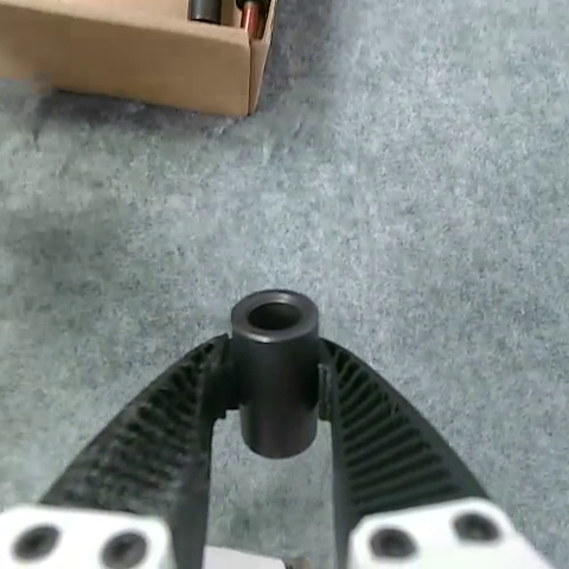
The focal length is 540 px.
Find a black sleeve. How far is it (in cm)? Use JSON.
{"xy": [275, 356], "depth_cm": 12.1}
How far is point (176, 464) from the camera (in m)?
0.092
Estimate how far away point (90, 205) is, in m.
0.276
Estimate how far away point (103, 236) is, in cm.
27.4
